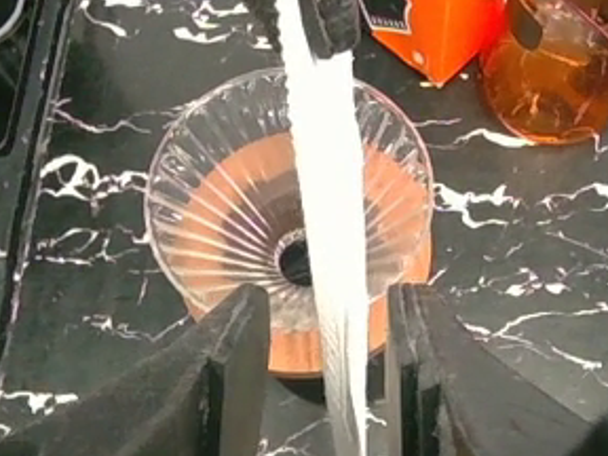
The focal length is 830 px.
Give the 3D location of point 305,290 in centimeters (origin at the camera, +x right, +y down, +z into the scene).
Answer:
(0.1, 2.4, 32.4)

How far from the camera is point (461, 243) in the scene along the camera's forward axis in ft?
1.535

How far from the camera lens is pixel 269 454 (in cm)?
44.1

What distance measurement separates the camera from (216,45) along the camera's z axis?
1.749 ft

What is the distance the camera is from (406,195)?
1.066 feet

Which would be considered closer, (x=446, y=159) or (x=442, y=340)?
(x=442, y=340)

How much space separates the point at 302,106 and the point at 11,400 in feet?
1.342

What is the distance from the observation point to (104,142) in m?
0.518

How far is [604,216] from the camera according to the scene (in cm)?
46.4

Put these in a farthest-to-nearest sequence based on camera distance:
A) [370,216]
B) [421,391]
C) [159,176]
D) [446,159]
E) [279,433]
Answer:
1. [446,159]
2. [279,433]
3. [370,216]
4. [159,176]
5. [421,391]

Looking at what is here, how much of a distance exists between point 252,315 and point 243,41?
42.9 centimetres

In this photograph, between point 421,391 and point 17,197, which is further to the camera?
point 17,197

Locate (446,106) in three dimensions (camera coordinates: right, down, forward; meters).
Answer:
(0.087, -0.074, 0.499)

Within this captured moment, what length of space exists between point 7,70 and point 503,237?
32.6cm

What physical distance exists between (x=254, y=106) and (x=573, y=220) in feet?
0.778

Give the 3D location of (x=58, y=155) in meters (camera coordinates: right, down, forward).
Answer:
(-0.149, -0.045, 0.518)

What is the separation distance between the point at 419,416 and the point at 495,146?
0.417m

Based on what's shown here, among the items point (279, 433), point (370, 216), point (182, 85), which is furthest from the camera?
point (182, 85)

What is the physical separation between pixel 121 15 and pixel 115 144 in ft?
0.308

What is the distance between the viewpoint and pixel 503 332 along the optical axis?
44.8 centimetres

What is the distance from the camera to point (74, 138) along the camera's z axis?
0.521 meters

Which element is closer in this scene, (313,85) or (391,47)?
(313,85)

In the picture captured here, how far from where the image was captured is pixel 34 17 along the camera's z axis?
0.551 meters
